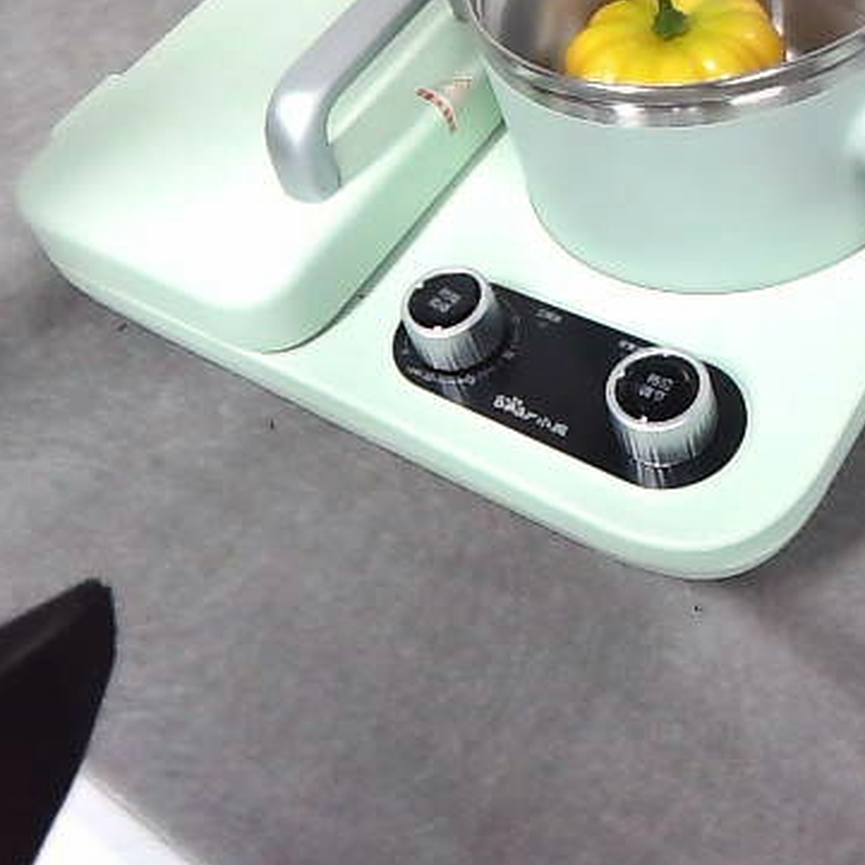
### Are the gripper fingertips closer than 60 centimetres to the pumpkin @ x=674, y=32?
Yep.

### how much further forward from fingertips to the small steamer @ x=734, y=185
22.3 centimetres.

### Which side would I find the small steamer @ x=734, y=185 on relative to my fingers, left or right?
Right.

